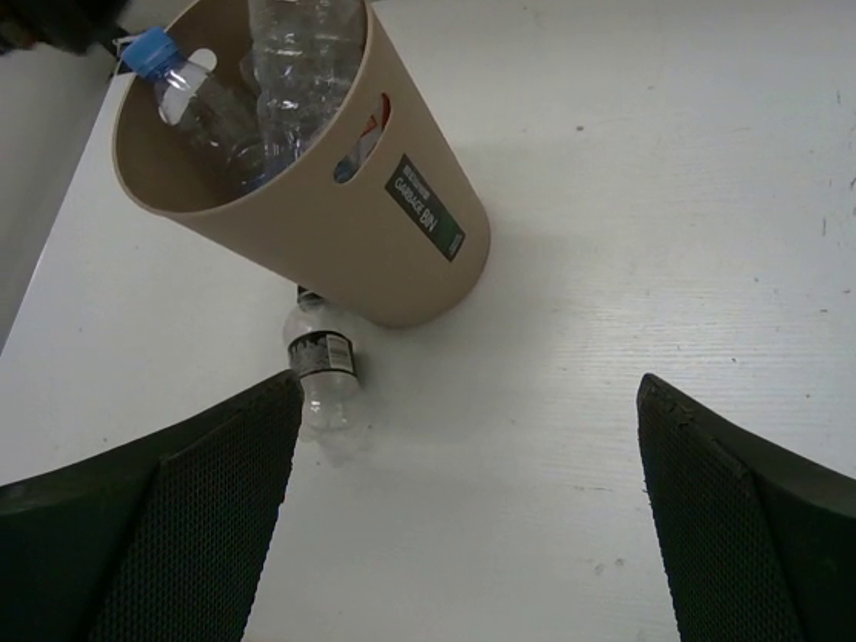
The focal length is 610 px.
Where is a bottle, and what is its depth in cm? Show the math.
Location: (213, 113)
Edge pixels: (178, 130), (226, 86)
Size in pixels = sqrt((226 - 178)^2 + (130 - 86)^2) = 65 px
True size ≈ 4.6 cm
Distance = focal length * true size / size in pixels = 610 * 4.6 / 65 = 43.2 cm
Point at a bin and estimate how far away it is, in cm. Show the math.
Location: (391, 240)
Edge pixels: (212, 239), (431, 117)
Size in pixels = sqrt((431 - 212)^2 + (239 - 117)^2) = 251 px
True size ≈ 16.7 cm
Distance = focal length * true size / size in pixels = 610 * 16.7 / 251 = 40.6 cm
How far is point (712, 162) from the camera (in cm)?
51.0
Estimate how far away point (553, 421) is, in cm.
48.0
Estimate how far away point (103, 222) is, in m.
0.762
